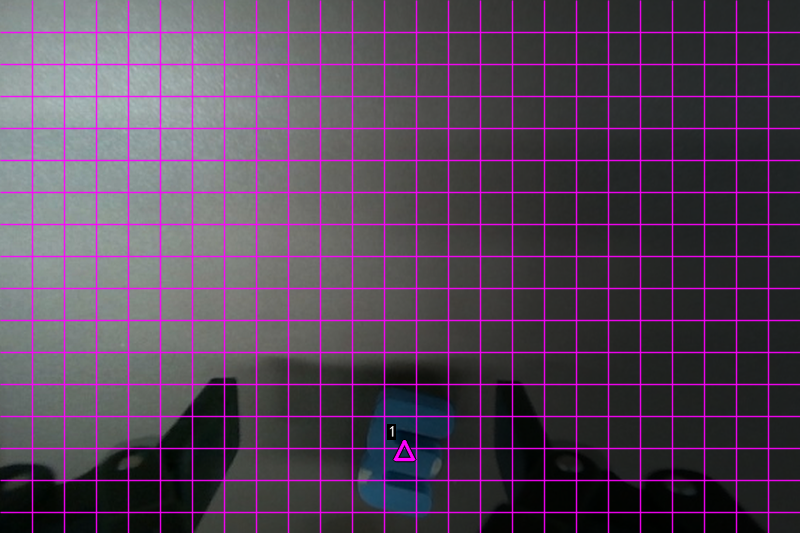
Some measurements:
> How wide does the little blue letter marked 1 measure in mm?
23
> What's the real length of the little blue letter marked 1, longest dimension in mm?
38
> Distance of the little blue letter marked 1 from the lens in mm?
161
